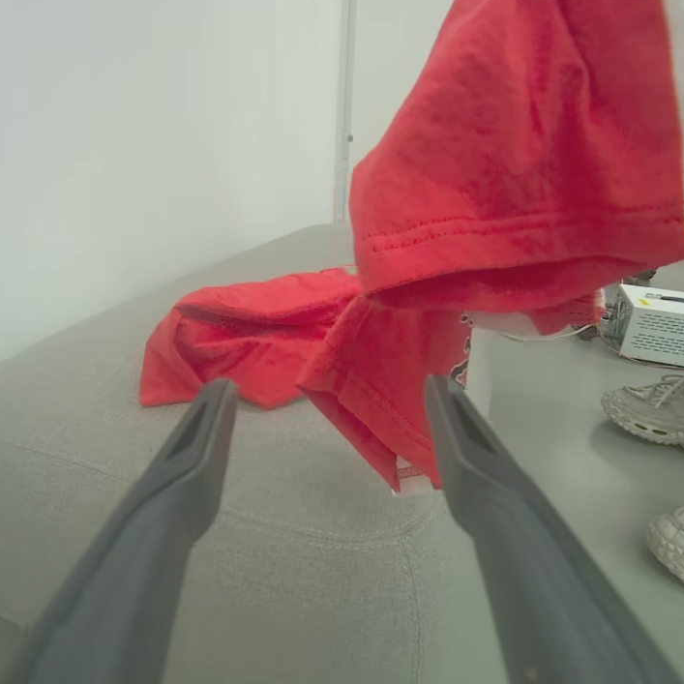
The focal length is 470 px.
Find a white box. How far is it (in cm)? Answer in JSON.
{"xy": [649, 329], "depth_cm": 127.7}
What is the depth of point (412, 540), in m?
0.352
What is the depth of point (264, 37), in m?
1.107
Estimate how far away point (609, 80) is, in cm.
13.9
